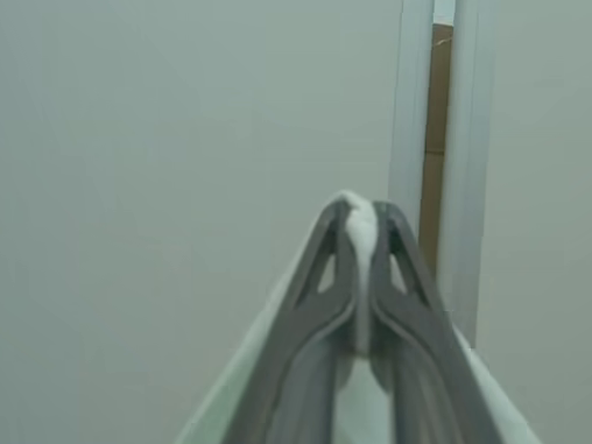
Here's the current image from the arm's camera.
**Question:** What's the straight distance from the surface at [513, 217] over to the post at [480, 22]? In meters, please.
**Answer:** 0.168m.

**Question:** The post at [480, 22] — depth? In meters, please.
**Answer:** 0.458m.

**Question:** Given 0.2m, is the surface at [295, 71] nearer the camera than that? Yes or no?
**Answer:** No.

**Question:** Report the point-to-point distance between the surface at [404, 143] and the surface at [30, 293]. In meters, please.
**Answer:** 0.306m.

